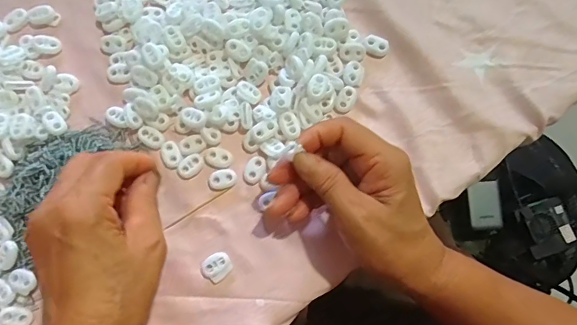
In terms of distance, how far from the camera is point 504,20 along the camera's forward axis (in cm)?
36.7

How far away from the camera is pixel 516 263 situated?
63.5cm

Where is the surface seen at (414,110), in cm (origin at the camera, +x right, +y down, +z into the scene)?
(10.4, -4.3, 35.4)

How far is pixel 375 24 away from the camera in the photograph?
36.8 cm

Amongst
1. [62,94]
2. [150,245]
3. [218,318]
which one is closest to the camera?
[150,245]

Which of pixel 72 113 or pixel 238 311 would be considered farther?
pixel 72 113

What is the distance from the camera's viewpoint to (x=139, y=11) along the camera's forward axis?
0.366 m

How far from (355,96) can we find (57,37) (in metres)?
0.262

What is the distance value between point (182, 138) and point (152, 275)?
12.9 centimetres

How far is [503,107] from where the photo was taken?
35.4cm

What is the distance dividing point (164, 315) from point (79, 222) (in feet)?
0.403

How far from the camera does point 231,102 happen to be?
1.145 feet

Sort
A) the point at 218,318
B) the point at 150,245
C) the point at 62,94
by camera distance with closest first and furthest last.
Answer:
the point at 150,245, the point at 218,318, the point at 62,94

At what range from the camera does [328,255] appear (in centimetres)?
33.7

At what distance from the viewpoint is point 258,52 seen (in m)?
0.355

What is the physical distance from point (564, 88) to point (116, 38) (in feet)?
1.250

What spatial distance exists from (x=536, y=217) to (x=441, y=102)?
0.385 m

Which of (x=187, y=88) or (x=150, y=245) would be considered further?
(x=187, y=88)

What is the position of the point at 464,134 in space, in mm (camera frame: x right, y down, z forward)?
(145, -23, 352)

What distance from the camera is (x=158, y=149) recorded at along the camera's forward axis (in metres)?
0.346

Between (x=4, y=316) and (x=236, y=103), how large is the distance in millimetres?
235

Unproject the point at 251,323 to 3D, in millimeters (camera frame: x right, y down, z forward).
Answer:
(-28, 121, 321)

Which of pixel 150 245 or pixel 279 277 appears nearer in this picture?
pixel 150 245
